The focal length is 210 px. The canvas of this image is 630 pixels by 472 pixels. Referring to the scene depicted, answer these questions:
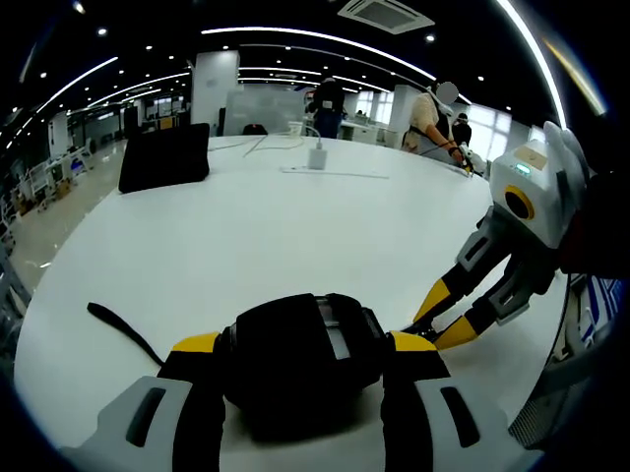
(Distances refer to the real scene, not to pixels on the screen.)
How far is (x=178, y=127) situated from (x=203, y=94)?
174.58 inches

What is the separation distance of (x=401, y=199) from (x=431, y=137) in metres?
1.090

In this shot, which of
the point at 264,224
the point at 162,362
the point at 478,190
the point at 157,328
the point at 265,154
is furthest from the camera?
the point at 478,190

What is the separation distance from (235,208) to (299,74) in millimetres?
6434

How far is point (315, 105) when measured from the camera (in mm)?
2397

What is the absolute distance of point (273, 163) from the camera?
1.730 feet

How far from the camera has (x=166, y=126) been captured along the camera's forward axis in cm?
356.0

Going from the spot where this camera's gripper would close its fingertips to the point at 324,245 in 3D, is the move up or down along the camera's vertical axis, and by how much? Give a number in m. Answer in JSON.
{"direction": "up", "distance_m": 0.052}

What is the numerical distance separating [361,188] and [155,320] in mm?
446

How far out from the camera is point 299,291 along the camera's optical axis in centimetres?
19.7

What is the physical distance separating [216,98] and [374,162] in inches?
174.58

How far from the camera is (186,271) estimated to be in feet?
0.633

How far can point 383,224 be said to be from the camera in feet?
1.072

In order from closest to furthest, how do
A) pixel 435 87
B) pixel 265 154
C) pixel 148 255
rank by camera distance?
pixel 148 255, pixel 265 154, pixel 435 87

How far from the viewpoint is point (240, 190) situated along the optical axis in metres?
0.368

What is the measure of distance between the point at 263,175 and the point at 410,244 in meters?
0.335

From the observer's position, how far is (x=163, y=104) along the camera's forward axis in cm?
331.6

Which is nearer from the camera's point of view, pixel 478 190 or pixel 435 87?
pixel 478 190

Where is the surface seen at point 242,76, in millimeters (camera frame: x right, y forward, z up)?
(-1946, 4358, 4691)

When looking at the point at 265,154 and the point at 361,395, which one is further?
the point at 265,154

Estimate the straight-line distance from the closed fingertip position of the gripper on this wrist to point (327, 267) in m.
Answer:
0.118

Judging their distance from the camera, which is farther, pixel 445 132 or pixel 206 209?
pixel 445 132

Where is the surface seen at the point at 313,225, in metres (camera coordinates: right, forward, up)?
(0.004, 0.297, 0.021)

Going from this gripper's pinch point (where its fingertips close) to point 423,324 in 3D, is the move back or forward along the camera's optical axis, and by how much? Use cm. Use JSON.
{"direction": "forward", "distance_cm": 4.5}

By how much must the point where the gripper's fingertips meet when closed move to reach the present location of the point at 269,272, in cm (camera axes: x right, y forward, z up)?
(-4.7, 9.7, 2.5)

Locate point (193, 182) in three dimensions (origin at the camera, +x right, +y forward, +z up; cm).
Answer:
(-25.2, 38.6, 12.4)

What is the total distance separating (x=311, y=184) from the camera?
1.404 feet
